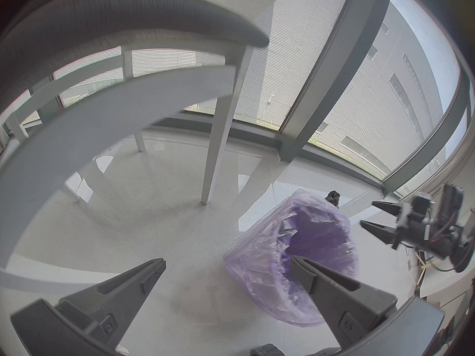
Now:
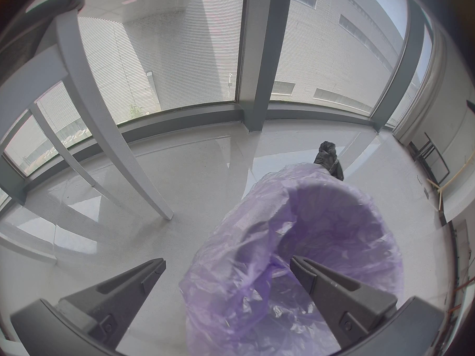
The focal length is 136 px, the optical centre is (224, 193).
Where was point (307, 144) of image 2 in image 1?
[320, 186]
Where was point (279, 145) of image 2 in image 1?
[299, 179]
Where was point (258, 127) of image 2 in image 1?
[289, 160]
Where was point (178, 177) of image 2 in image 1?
[220, 175]
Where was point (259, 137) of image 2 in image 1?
[285, 167]
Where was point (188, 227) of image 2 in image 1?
[218, 215]
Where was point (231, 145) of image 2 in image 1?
[265, 166]
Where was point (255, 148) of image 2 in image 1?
[281, 176]
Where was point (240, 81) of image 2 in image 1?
[290, 117]
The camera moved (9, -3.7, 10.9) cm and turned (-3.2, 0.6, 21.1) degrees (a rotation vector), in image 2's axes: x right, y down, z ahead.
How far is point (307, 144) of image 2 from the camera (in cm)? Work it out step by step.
Match in image 1: (320, 186)
Lens distortion: too large to triangulate
Estimated depth ≈ 51.7 cm
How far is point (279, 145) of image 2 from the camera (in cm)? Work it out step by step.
Match in image 1: (299, 179)
Lens distortion: too large to triangulate
Estimated depth ≈ 49.7 cm
